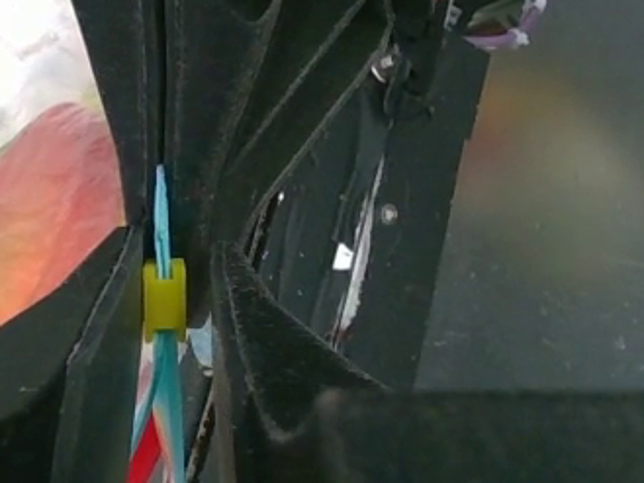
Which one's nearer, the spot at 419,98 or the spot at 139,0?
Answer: The spot at 139,0.
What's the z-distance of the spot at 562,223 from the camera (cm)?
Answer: 57.6 cm.
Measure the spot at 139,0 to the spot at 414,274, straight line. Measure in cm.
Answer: 40.2 cm.
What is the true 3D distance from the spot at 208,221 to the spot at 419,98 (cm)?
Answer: 38.7 cm.
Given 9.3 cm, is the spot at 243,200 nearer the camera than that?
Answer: No.
